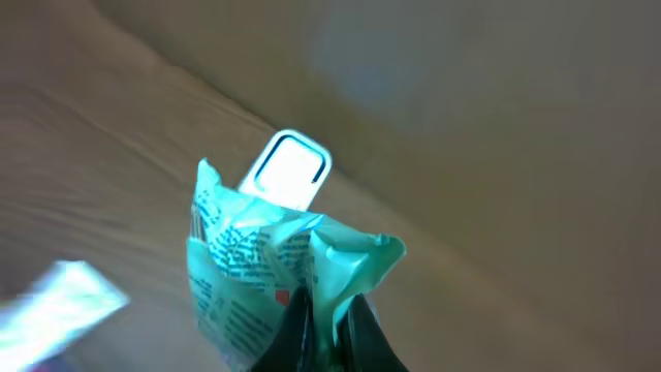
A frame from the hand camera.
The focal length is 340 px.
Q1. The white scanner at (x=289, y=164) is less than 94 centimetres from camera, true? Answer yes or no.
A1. Yes.

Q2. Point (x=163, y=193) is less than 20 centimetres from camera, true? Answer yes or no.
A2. No.

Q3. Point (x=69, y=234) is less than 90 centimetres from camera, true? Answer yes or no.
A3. Yes.

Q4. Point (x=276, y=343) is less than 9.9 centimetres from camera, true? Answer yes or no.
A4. Yes.

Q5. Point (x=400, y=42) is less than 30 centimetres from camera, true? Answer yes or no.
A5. No.

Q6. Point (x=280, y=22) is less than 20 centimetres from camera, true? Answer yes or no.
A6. No.

